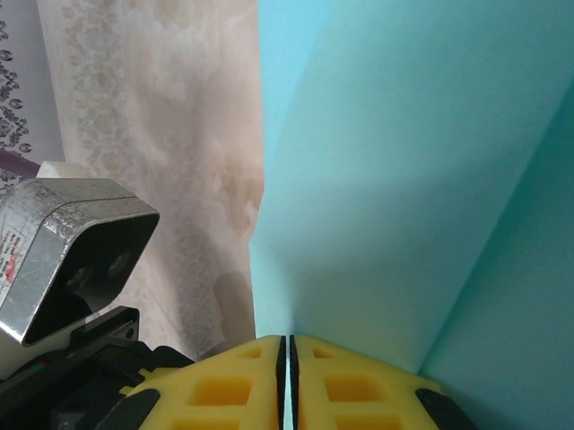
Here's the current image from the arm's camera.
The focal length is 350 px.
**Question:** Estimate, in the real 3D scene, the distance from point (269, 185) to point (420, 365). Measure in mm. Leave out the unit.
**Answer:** 56

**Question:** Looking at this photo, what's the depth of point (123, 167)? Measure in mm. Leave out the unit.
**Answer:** 232

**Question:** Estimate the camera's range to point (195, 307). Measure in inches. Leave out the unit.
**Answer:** 6.8

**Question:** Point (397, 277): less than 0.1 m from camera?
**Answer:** yes

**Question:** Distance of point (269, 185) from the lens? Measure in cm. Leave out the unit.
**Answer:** 9.6

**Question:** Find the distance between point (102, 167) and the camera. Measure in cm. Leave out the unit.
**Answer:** 28.9

